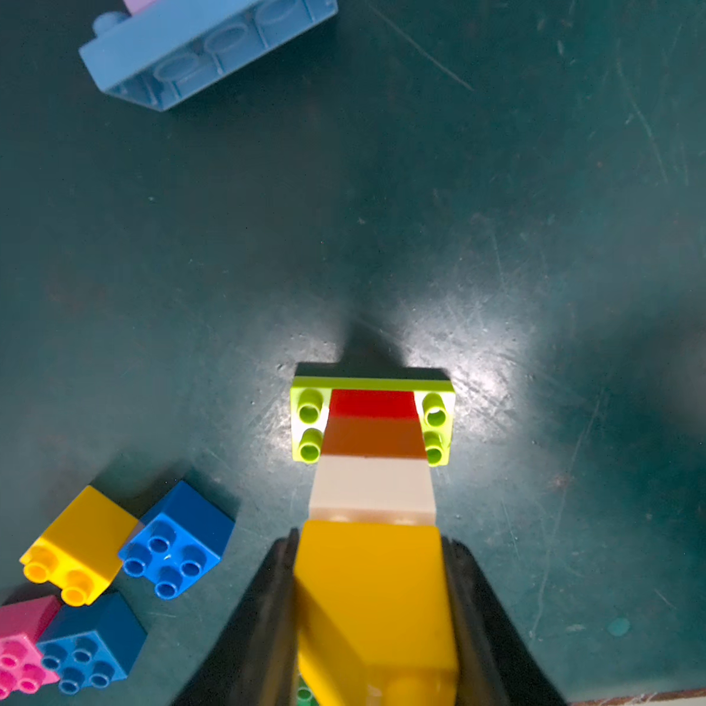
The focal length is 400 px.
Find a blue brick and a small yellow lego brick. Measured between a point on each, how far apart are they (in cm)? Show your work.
Blue brick: at (175, 550), depth ≈ 16.3 cm
Small yellow lego brick: at (73, 555), depth ≈ 15.5 cm
Offset across the image ≈ 3.6 cm
Depth offset = 16.3 - 15.5 = 0.8 cm
Straight-line distance = √(offset across the image² + depth offset²) = √(3.6² + 0.8²) = 3.7 cm
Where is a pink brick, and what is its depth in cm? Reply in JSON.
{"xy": [3, 650], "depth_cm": 18.0}
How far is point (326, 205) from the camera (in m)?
0.135
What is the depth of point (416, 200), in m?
0.135
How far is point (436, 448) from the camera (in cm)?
15.5
